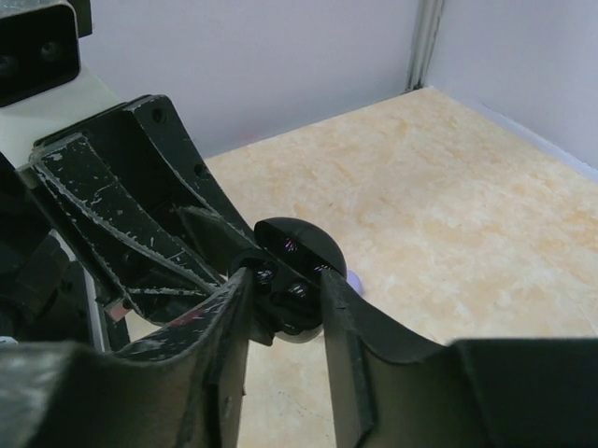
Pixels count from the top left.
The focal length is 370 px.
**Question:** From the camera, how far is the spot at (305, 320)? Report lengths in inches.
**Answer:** Roughly 5.8 in from the viewpoint.

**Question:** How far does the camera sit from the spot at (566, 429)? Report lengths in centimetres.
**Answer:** It's 3.0 cm away.

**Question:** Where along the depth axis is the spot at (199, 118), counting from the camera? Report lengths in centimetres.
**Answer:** I'd say 66.8 cm.

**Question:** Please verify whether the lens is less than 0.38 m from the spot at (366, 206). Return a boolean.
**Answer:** false

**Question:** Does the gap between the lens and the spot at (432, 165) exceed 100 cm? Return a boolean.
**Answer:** false

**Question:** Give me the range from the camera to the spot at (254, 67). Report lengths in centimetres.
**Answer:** I'd say 65.5 cm.

